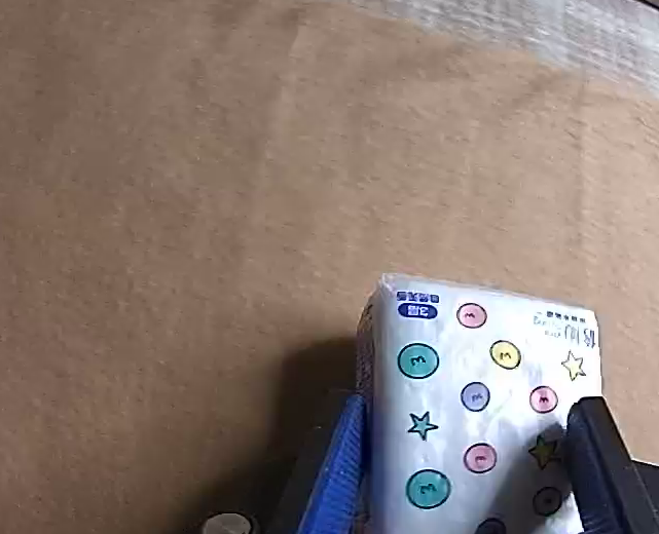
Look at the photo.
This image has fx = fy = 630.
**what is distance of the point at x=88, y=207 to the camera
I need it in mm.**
About 151 mm

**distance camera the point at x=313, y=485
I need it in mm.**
About 92 mm

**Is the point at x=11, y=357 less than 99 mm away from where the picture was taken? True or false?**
False

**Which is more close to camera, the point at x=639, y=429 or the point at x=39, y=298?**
The point at x=39, y=298

